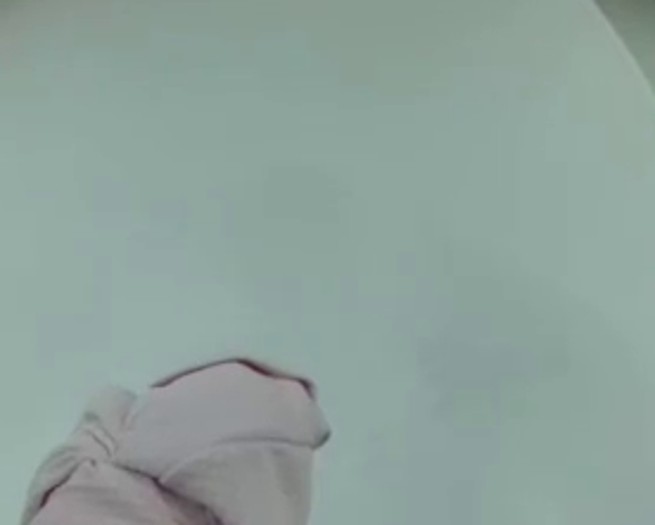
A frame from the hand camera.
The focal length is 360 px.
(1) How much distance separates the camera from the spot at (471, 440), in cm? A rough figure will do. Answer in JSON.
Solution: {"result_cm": 56}
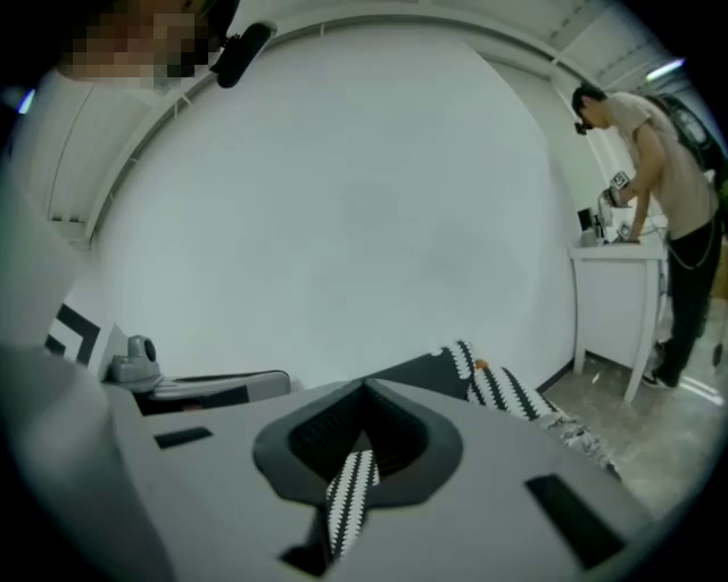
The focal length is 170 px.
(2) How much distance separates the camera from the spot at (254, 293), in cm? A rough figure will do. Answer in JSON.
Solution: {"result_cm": 60}
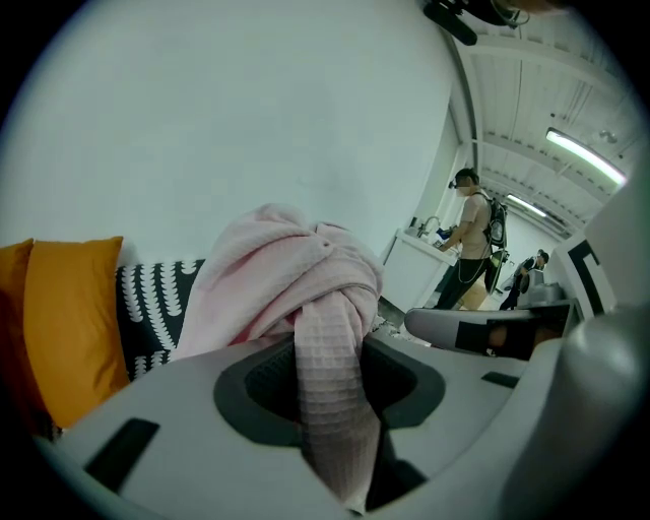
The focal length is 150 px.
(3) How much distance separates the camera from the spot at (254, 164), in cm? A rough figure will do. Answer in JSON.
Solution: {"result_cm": 39}
